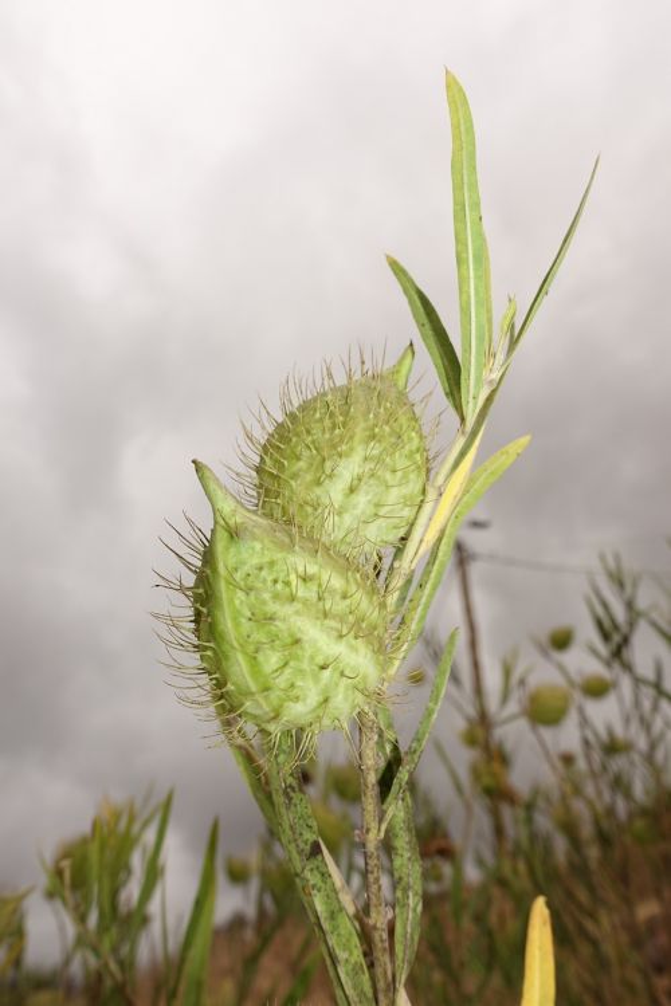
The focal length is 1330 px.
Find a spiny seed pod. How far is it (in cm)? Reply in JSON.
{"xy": [283, 623], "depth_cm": 26.2}
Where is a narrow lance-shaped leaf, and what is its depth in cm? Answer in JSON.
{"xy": [470, 251], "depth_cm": 30.6}
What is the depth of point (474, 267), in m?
0.307
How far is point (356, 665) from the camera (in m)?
0.271
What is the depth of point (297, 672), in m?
0.265
